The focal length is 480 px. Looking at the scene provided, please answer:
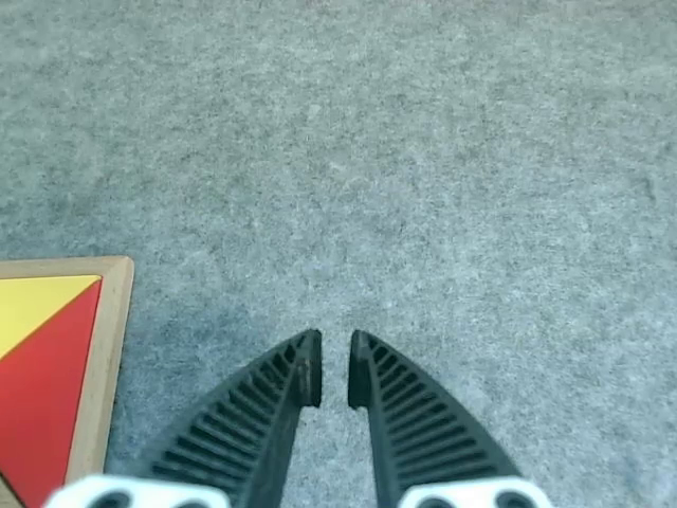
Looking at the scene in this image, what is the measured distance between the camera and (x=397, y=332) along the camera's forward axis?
20.5 centimetres

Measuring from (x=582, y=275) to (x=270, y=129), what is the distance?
0.169 metres

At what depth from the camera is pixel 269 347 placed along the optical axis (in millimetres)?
201

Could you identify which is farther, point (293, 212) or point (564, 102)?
point (564, 102)

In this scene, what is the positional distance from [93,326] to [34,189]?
0.284 ft

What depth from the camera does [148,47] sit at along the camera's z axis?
276 mm

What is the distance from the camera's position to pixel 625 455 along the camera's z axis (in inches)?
7.28

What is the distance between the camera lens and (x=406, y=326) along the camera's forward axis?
0.677ft

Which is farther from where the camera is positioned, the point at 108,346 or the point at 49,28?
the point at 49,28

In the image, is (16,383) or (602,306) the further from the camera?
(602,306)

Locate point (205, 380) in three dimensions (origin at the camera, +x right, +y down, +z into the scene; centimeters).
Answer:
(-5.9, 5.2, 19.6)

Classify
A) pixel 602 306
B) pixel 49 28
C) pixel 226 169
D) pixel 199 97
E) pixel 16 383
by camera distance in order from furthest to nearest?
1. pixel 49 28
2. pixel 199 97
3. pixel 226 169
4. pixel 602 306
5. pixel 16 383

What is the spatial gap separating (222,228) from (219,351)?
59 millimetres

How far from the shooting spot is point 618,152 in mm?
246

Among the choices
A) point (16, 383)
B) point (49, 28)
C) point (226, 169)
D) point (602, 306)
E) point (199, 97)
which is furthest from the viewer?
point (49, 28)

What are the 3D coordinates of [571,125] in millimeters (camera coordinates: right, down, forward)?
(117, -68, 254)

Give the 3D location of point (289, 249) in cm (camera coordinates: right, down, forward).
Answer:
(-2.9, -0.2, 22.1)

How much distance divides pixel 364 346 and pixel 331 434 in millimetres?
85

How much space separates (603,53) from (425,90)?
0.108 m

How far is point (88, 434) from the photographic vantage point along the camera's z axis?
17.9 centimetres

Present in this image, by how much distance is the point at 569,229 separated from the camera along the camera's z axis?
0.746ft

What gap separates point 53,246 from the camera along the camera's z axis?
0.724 ft

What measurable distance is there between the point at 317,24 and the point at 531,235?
0.176 m
